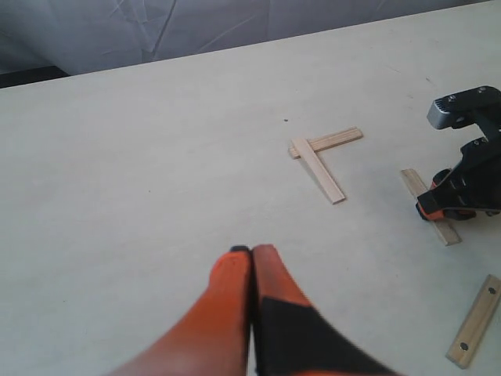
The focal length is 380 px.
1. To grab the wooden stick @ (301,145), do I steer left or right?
right
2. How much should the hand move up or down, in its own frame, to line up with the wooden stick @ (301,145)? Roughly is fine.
down by 8 cm
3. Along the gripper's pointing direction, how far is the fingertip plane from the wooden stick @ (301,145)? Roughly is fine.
around 41 cm
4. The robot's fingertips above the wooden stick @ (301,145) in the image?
no
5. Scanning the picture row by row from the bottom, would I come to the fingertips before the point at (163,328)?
no
